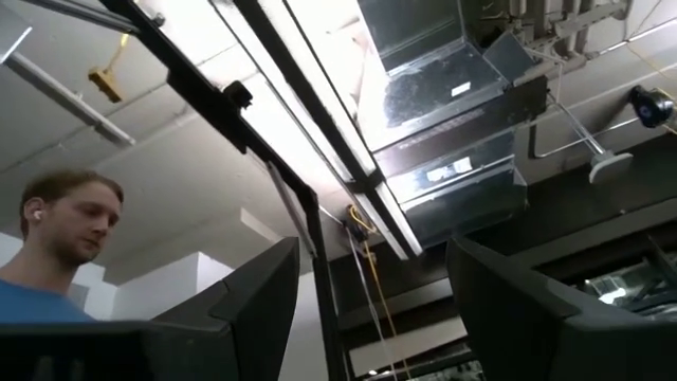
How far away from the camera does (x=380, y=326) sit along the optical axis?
12.327 ft

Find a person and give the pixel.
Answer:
[59,243]

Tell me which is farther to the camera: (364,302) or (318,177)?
(364,302)

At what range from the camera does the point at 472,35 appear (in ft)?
5.33

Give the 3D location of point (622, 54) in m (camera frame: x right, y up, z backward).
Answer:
(2.229, 1.099, -2.739)

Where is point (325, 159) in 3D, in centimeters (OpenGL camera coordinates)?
(-10.4, 16.9, -181.7)

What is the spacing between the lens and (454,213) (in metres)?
3.45

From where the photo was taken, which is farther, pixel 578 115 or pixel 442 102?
pixel 578 115

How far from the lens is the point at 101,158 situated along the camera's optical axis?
2.50m

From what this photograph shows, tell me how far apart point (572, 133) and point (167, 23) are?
368.9 cm

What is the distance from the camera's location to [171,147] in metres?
2.56

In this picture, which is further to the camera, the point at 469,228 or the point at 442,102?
the point at 469,228

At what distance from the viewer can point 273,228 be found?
3590mm

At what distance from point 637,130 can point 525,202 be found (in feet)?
4.75

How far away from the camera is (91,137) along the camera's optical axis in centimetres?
234.9

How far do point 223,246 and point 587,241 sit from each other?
147.93 inches

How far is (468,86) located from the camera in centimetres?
206.1

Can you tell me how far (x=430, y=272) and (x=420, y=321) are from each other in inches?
21.03
